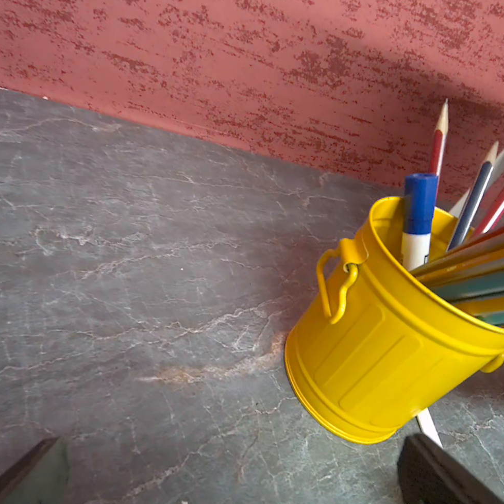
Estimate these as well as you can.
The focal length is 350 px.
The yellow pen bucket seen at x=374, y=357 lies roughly 11.2 cm from the fingertips.
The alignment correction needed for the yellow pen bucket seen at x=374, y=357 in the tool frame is 7.3 cm right and 3.7 cm down.
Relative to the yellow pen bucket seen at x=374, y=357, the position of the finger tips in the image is lower.
